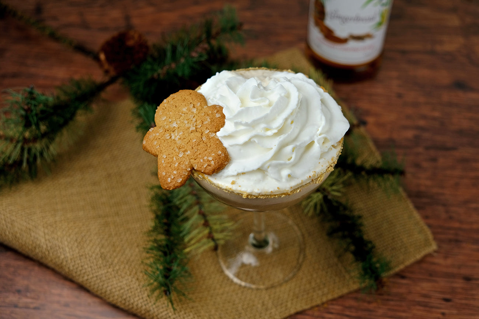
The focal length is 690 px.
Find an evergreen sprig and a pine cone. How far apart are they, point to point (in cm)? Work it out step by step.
Evergreen sprig: pixel (181, 236), depth ≈ 51.9 cm
Pine cone: pixel (123, 52), depth ≈ 55.2 cm
Difference across the image ≈ 15.3 cm
Depth difference = 55.2 − 51.9 = 3.3 cm
Straight-line distance = √(difference across the image² + depth difference²) = √(15.3² + 3.3²) = 15.7 cm
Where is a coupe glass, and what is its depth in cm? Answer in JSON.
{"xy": [262, 234], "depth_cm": 53.9}
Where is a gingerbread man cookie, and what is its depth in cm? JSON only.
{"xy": [186, 138], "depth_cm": 42.4}
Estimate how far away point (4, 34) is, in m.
0.649
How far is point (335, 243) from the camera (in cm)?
53.5
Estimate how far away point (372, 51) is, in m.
0.589
